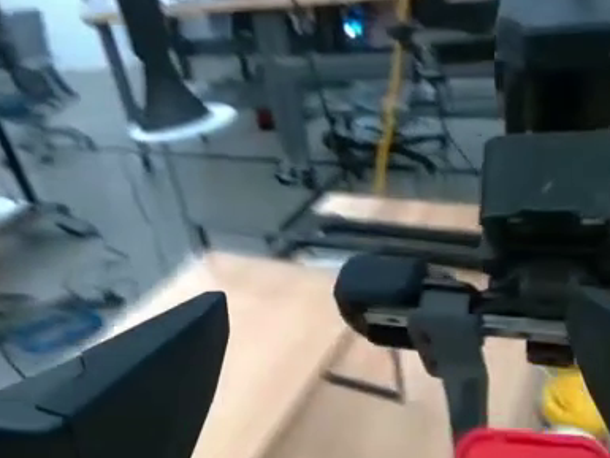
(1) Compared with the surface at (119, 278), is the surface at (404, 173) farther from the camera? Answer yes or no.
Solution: yes
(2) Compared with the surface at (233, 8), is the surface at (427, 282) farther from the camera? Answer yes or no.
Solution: no
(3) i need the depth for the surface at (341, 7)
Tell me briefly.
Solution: The surface at (341, 7) has a depth from the camera of 2.67 metres.
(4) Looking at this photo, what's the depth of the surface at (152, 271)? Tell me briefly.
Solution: The depth of the surface at (152, 271) is 2.42 metres.
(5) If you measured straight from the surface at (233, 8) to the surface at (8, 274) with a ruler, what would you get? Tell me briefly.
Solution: The Euclidean distance from the surface at (233, 8) to the surface at (8, 274) measures 1.72 metres.
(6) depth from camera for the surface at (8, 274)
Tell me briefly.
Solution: From the lens, the surface at (8, 274) is about 2.63 metres away.
